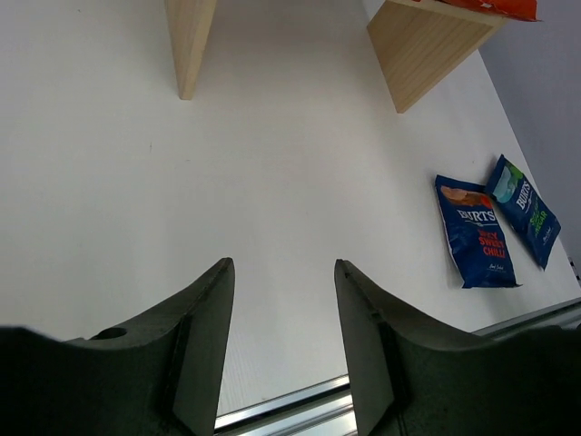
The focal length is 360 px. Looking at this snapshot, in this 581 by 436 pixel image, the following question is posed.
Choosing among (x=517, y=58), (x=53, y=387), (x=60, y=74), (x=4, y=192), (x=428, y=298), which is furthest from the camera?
(x=517, y=58)

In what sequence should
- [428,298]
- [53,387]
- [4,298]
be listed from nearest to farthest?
[53,387]
[4,298]
[428,298]

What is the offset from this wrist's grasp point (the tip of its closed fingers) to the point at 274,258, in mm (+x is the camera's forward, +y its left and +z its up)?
(301, 20, -28)

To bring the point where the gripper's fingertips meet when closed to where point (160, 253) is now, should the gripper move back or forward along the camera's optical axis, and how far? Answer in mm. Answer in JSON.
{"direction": "forward", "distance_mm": 247}

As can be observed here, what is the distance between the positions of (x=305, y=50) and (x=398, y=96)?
18.7cm

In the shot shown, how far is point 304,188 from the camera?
504 millimetres

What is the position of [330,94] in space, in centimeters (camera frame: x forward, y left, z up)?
(58.9, -6.5, 21.1)

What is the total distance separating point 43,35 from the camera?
42.5 centimetres

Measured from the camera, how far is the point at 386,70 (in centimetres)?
65.6

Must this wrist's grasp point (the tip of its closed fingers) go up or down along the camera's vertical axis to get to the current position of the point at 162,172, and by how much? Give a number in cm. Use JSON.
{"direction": "up", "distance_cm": 7.9}

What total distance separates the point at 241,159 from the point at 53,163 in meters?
0.217

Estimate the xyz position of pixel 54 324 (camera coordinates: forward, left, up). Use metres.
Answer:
(0.336, 0.228, -0.099)

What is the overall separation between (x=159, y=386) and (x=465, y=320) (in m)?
0.579

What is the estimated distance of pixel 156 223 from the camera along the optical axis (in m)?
0.406

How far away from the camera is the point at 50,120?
1.300 ft

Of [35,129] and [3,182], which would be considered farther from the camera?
[35,129]

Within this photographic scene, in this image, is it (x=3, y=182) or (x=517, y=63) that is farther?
(x=517, y=63)

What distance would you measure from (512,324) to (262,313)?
43.9 cm

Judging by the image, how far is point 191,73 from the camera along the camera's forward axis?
429mm

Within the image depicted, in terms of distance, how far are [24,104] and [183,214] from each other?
211mm

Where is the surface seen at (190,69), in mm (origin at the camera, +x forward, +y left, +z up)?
(422, 122, 182)

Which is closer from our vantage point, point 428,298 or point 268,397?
point 268,397

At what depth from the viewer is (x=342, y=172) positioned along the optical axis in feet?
1.781

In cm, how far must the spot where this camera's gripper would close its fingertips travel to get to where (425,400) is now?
9.4

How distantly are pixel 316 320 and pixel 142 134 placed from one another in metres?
0.316

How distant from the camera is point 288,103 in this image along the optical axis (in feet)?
1.788

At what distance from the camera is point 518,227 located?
65.0 cm
